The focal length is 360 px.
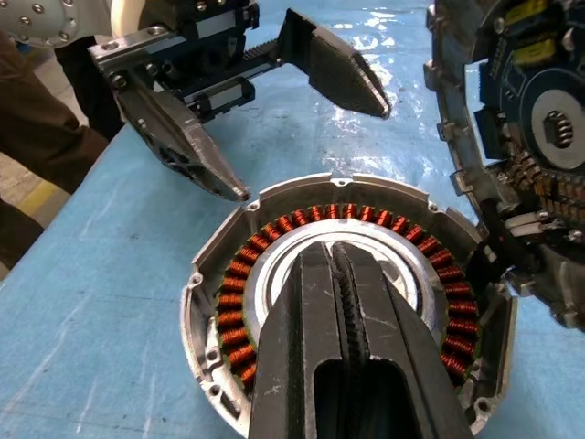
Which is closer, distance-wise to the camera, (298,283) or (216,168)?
(298,283)

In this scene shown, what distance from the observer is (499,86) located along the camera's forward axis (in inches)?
3.42

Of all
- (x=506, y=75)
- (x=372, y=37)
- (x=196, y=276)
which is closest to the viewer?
(x=506, y=75)

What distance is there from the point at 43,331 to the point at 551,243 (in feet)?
0.561

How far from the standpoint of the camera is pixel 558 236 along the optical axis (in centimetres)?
8.3

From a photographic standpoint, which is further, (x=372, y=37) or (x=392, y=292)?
(x=372, y=37)

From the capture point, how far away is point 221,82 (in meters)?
0.184

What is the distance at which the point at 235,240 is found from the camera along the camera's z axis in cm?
12.3

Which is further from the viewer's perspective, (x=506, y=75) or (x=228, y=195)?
(x=228, y=195)

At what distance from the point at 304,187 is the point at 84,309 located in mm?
102

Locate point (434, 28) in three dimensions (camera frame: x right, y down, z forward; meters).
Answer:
(0.039, -0.051, 0.095)

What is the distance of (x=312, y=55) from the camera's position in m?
0.180

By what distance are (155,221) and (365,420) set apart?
0.139m

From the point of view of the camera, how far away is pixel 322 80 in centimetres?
18.5

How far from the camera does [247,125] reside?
219mm

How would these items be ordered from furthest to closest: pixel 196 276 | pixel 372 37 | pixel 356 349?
1. pixel 372 37
2. pixel 196 276
3. pixel 356 349

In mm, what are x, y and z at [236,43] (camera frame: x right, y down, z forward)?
(-25, -86, 174)

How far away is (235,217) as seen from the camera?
121 millimetres

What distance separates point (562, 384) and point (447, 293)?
54 mm

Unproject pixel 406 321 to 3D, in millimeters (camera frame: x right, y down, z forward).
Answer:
(22, 19, 67)

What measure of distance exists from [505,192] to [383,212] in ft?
0.124

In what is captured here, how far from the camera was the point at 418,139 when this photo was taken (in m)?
0.203

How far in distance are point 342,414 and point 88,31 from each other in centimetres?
22.5
